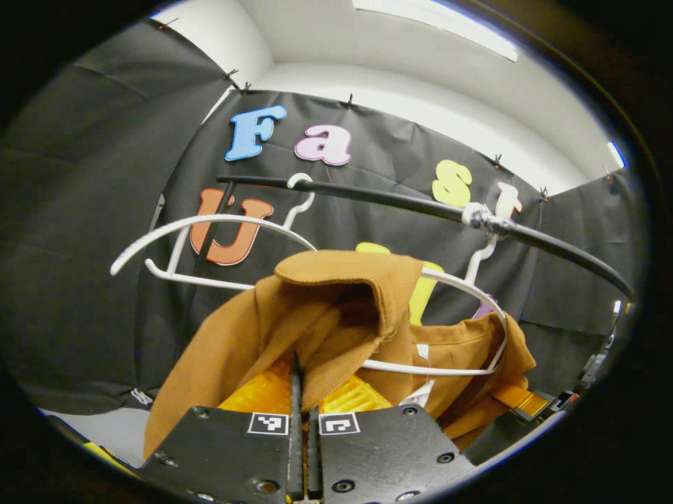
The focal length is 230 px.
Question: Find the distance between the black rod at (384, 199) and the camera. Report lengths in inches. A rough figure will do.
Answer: 9 inches

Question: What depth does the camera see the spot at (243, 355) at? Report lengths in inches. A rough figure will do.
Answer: 5 inches

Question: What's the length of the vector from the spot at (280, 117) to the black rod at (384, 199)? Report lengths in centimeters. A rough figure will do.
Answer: 86 centimeters

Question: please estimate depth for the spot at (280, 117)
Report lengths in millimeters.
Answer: 785 millimeters

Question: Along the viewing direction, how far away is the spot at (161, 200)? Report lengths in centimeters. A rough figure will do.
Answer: 70 centimeters

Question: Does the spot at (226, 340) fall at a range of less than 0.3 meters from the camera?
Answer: Yes

